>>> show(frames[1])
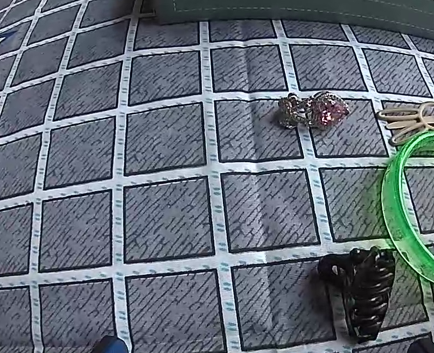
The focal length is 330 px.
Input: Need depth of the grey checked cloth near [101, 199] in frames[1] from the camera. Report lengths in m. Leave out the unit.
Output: 0.142
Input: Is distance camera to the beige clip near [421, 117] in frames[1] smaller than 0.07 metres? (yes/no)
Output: no
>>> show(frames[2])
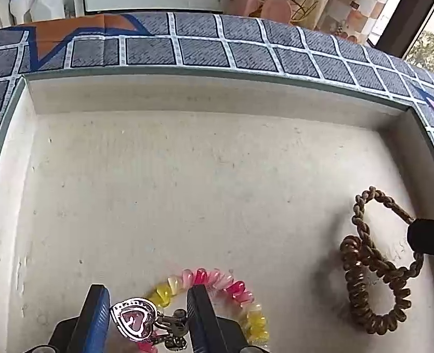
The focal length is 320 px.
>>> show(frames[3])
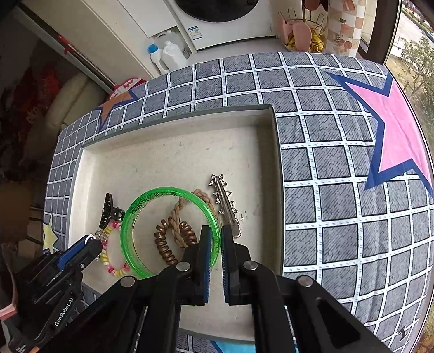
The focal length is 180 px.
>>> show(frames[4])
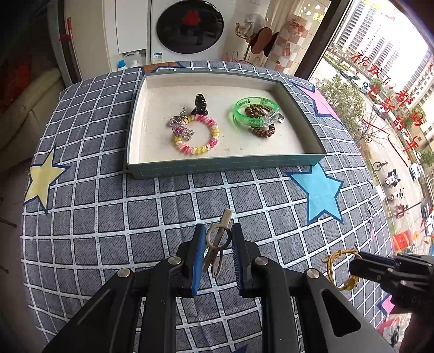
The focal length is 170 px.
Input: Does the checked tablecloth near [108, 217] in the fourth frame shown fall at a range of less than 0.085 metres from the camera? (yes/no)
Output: no
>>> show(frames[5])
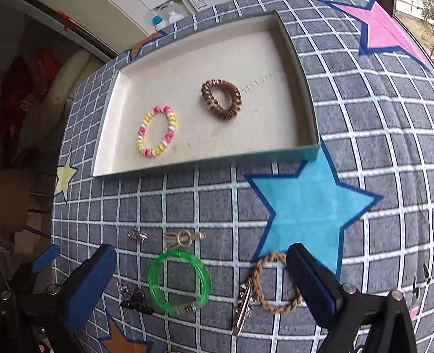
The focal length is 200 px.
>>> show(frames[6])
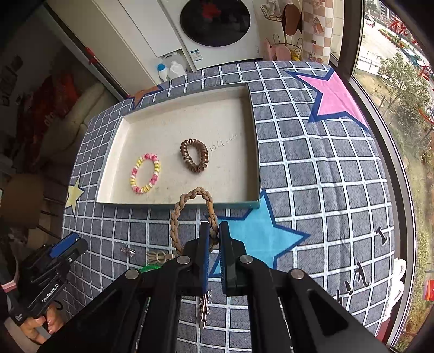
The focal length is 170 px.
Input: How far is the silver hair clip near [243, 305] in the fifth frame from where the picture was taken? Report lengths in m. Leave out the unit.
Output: 0.164
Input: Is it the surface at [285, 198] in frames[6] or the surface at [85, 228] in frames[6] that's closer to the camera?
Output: surface at [285, 198] in frames[6]
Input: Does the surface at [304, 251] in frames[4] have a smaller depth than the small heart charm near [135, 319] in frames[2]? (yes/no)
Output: no
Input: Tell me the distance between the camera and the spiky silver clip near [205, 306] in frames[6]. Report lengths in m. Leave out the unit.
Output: 0.181
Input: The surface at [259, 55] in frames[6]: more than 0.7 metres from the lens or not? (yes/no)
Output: yes
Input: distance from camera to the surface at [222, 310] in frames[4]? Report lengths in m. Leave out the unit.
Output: 0.149
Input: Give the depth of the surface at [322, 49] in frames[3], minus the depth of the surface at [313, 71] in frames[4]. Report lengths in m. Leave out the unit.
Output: -0.203
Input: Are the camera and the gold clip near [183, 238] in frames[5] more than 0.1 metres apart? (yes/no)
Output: yes
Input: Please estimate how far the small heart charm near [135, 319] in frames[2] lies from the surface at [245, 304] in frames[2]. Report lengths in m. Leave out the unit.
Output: 0.055
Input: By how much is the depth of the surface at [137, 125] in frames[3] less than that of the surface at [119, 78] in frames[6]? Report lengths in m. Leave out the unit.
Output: 0.664
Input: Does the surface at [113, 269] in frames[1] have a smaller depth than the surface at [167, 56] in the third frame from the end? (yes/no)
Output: yes
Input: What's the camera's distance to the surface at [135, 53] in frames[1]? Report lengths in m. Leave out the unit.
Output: 0.179
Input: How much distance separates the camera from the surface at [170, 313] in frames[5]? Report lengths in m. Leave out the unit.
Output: 0.196
